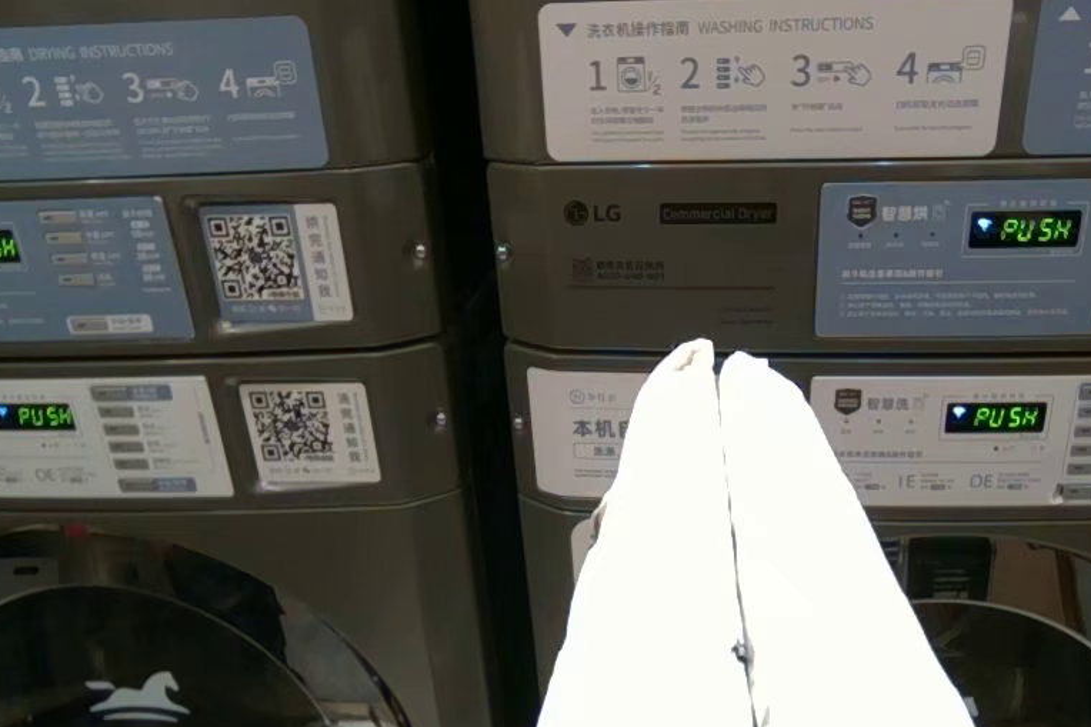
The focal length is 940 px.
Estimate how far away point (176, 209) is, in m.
0.650
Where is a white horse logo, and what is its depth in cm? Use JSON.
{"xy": [137, 703], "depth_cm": 87.9}
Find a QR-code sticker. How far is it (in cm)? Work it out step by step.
Location: (309, 417)
Edges: (250, 437), (369, 429)
Apparent span = sqrt((369 - 250)^2 + (437 - 429)^2) = 119 px
Actual span ≈ 9.4 cm
Distance from the camera = focal length * actual span / apparent span = 940 * 9.4 / 119 = 74.3 cm
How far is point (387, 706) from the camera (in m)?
0.857
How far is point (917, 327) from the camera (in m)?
0.639
